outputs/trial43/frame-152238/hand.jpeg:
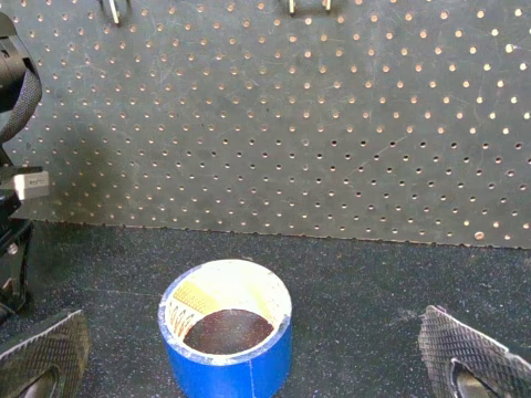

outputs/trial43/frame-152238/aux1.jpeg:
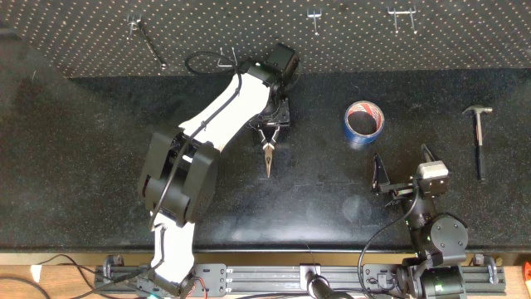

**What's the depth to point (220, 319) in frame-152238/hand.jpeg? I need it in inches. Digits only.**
11.5

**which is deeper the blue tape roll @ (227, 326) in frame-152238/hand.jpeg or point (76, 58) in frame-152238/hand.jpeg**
point (76, 58) in frame-152238/hand.jpeg

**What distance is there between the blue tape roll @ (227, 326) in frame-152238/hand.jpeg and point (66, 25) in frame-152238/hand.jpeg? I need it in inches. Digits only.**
12.0

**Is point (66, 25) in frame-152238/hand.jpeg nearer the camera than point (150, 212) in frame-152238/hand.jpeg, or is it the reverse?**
point (66, 25) in frame-152238/hand.jpeg

